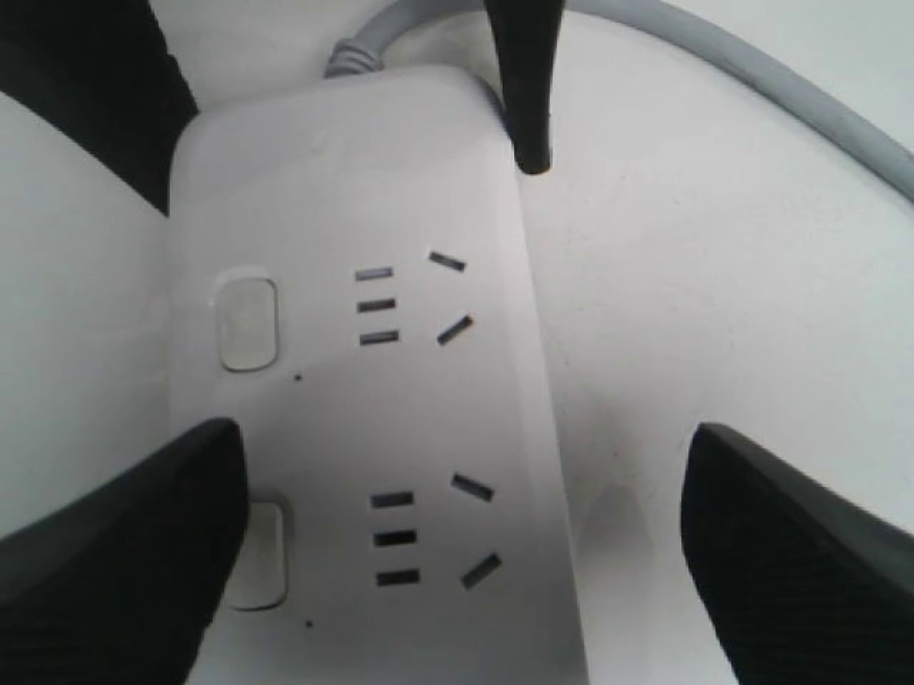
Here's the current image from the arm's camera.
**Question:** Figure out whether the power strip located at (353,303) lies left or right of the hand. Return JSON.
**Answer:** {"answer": "left"}

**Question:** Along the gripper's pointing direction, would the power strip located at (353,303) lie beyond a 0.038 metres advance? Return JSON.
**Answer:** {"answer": false}

